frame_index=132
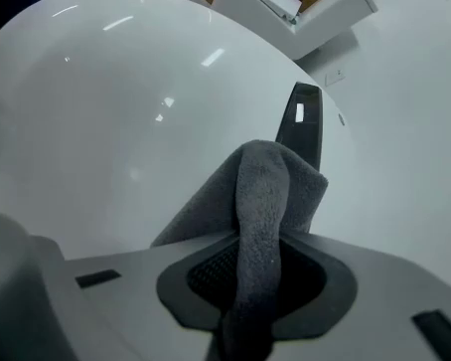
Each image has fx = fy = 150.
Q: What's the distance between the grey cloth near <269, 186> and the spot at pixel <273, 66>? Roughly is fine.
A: 18 centimeters
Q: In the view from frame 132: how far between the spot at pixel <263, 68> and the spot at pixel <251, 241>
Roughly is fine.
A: 19 centimeters
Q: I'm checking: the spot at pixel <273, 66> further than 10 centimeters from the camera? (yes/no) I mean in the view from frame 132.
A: yes
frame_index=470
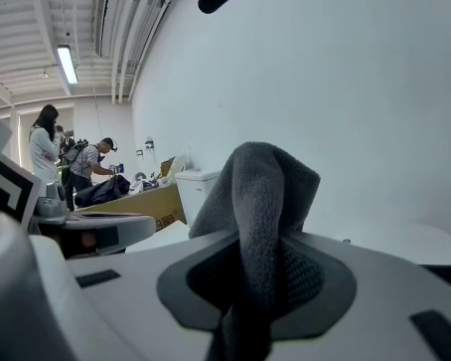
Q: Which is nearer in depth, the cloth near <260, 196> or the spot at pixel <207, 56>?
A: the cloth near <260, 196>
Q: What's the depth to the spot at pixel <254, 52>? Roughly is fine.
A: 46 centimeters
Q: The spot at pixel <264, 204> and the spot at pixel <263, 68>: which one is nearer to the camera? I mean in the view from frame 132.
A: the spot at pixel <264, 204>
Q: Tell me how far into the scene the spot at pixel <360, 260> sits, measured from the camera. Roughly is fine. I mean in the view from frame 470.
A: 5 centimeters
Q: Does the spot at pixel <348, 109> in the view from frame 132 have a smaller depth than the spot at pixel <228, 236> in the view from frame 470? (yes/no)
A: no
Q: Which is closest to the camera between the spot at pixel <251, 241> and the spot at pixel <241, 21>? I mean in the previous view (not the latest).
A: the spot at pixel <251, 241>
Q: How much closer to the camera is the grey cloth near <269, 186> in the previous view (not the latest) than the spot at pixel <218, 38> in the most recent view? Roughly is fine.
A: 49 centimeters
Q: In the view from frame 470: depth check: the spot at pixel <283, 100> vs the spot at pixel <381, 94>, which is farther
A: the spot at pixel <283, 100>
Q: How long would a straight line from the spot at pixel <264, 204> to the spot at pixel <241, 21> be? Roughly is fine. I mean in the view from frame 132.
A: 76 centimeters
